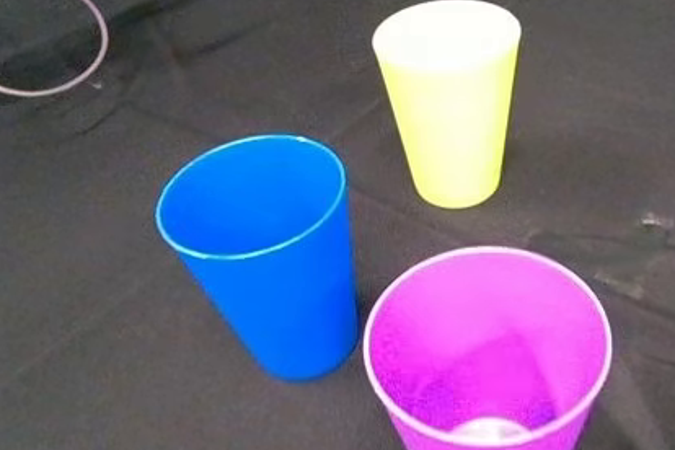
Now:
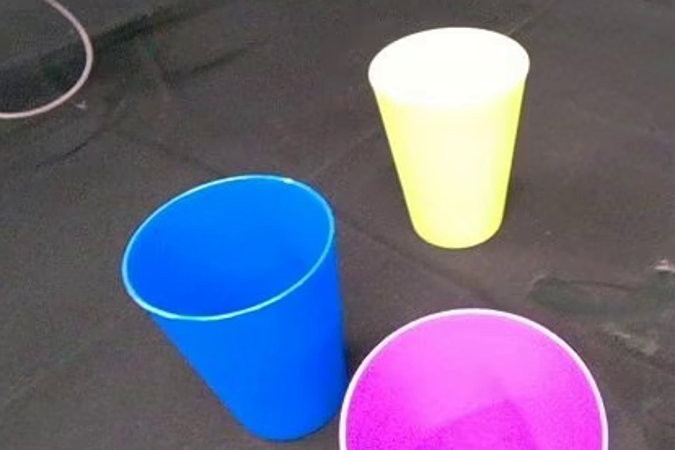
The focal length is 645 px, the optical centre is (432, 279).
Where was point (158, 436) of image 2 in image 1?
[187, 379]
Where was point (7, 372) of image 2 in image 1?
[44, 327]
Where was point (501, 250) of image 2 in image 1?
[498, 209]
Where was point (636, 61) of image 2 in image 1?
[627, 32]
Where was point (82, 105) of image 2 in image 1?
[98, 84]
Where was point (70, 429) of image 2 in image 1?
[106, 375]
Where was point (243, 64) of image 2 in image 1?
[250, 43]
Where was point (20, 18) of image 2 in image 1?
[32, 4]
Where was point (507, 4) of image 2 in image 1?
out of view
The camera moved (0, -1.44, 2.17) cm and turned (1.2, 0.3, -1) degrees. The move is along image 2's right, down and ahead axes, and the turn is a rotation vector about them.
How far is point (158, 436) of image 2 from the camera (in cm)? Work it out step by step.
Match in image 1: (187, 379)
Lens distortion: small
Without the rotation = (187, 379) rotated by (-1.2, -0.3, 1) degrees = (180, 389)
Disparity in y = 389 - 436 = -47 px
Pixels from centre = 389 - 279 = 110 px
Depth = (focal length * move down - pixels from centre * move ahead) / disparity = (645 * (-1.44) - 110 * 2.17) / (-47) = (-928.8 - 238.7) / (-47) = -1167.5 / (-47) = 24.8 cm
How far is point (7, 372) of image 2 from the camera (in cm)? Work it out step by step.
Match in image 1: (44, 327)
Lens distortion: small
Without the rotation = (44, 327) rotated by (-1.2, -0.3, 1) degrees = (38, 334)
Disparity in y = 334 - 372 = -38 px
Pixels from centre = 334 - 279 = 55 px
Depth = (focal length * move down - pixels from centre * move ahead) / disparity = (645 * (-1.44) - 55 * 2.17) / (-38) = (-928.8 - 119.35) / (-38) = -1048.15 / (-38) = 27.6 cm
